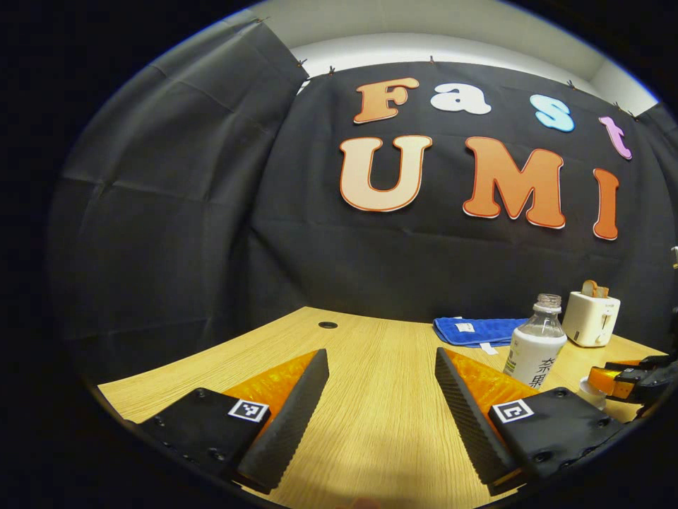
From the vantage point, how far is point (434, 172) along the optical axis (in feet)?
2.038

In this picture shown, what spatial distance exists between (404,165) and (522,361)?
26.92 inches

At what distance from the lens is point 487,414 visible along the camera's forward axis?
0.053 m

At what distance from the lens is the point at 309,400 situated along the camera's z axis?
9.7 cm

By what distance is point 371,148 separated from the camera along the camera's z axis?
695mm

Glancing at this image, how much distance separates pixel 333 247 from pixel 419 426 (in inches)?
24.67

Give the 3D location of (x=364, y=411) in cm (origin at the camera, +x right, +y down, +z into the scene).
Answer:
(2.2, 24.7, 24.2)

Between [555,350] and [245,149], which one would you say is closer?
[555,350]

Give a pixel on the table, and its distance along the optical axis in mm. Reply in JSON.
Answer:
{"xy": [366, 354], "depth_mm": 428}

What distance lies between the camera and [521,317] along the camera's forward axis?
524mm

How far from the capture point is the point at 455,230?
60.9 centimetres

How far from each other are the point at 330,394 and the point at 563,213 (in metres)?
0.856

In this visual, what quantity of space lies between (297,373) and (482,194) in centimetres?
70.1

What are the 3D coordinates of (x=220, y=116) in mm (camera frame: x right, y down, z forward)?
(-455, -543, 581)

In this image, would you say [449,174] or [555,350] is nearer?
[555,350]

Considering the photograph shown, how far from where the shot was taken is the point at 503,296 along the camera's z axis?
0.554 metres

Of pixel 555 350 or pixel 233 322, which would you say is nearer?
pixel 555 350

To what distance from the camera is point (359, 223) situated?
28.23 inches
